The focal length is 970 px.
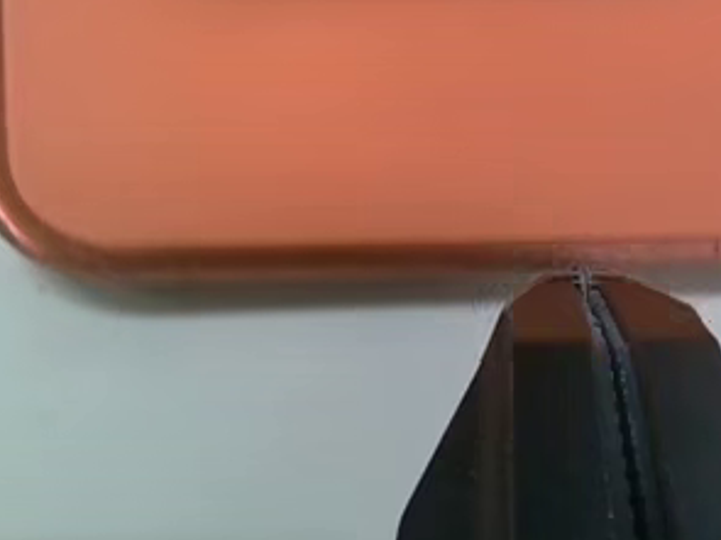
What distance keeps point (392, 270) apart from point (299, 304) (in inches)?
0.43

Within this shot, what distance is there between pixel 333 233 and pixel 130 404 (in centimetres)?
2.8

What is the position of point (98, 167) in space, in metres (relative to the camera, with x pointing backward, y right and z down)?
(-0.104, -0.027, -0.011)

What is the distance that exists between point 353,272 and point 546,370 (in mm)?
39

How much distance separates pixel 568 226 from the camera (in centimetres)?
10.2

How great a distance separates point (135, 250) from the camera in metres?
0.106

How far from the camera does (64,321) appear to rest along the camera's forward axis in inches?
4.20

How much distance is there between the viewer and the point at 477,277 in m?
0.109

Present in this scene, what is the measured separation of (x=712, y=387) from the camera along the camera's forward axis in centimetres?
6.9

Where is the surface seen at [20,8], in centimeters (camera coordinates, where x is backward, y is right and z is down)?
(-10.1, -3.3, -2.6)

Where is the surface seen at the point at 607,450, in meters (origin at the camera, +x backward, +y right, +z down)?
(-0.066, 0.017, 0.013)

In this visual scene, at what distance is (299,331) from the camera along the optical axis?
109 mm

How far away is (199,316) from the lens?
0.108m

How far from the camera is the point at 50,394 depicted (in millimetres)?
106

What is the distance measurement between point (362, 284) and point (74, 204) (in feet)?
0.103

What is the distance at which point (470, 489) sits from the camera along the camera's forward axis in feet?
0.215

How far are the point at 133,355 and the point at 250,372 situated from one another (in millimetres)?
12
